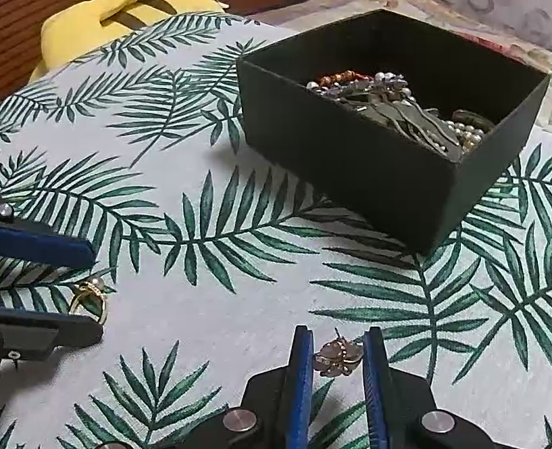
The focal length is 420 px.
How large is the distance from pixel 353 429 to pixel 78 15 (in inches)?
27.66

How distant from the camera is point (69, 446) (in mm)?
131

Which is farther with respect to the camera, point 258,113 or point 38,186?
point 38,186

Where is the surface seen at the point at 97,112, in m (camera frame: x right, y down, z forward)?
(-0.139, -0.085, 0.292)

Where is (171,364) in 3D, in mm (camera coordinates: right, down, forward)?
(-43, 54, 155)

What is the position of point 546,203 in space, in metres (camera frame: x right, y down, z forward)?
(0.152, -0.013, 0.200)

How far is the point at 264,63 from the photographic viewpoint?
21.7 centimetres

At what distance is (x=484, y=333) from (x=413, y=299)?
0.03 metres

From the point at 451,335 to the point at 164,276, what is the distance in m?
0.13

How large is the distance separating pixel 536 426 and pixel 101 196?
242mm

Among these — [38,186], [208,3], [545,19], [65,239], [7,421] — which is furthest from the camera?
[545,19]

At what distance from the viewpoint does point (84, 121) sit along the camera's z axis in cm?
28.5

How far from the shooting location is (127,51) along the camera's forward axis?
0.37 meters

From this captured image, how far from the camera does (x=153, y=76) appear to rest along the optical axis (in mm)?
323

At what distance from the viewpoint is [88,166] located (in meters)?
0.25

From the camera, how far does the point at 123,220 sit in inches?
8.31

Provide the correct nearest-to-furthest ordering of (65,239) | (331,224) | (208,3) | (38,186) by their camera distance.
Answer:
(65,239) < (331,224) < (38,186) < (208,3)

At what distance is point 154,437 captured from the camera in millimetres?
135

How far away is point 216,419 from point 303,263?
0.363 feet

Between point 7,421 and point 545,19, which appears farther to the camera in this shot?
point 545,19

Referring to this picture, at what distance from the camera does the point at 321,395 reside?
0.14m

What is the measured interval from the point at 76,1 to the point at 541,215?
0.98 metres
